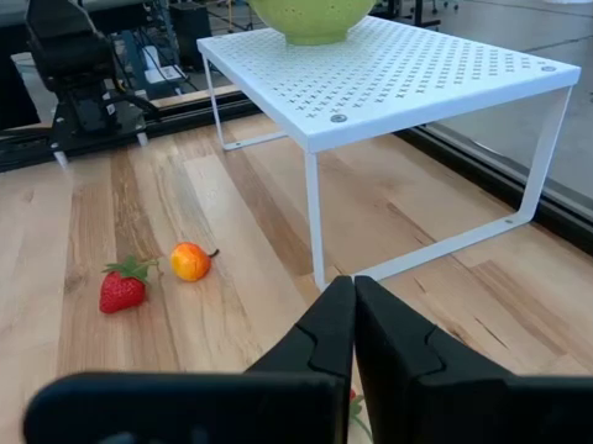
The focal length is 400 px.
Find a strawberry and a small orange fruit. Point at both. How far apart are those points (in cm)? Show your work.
Strawberry: at (124, 284), depth ~ 30.3 cm
Small orange fruit: at (189, 259), depth ~ 32.5 cm
Difference in the image plane ~ 4.6 cm
Depth difference = 32.5 - 30.3 = 2.2 cm
Distance = sqrt(difference in the image plane**2 + depth difference**2) = sqrt(4.6**2 + 2.2**2) = 5.1 cm
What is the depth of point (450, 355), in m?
0.063
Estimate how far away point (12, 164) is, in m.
0.523
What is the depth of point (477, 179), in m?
0.428
